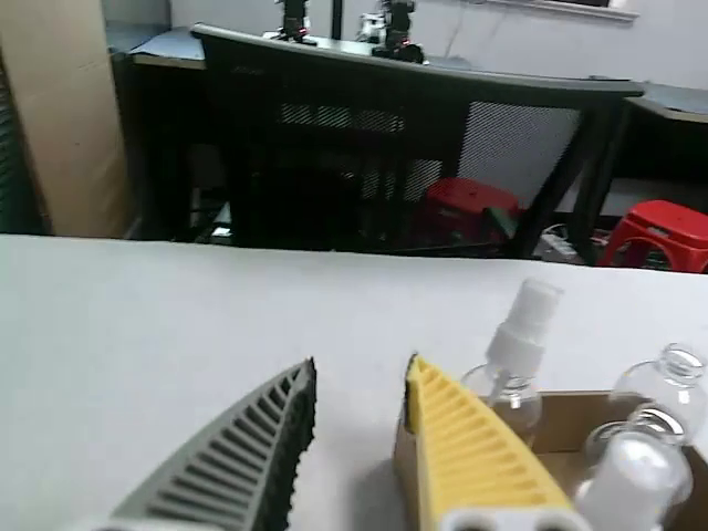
1. Need to know how long the white spray cap near x=517, y=347 is before moving on.
4.2 centimetres
2. At what distance from the camera does the bottle near x=502, y=382 appear?
23.0 centimetres
3. Please work out how wide the white spray cap near x=517, y=347 is.
1.9 centimetres
4. What's the as-the-crow-flies distance from the white spray cap near x=517, y=347 to the bottle near x=502, y=382?
1.9 centimetres
5. Which is more close to camera, the box near x=571, y=414 or the white spray cap near x=517, y=347?
the white spray cap
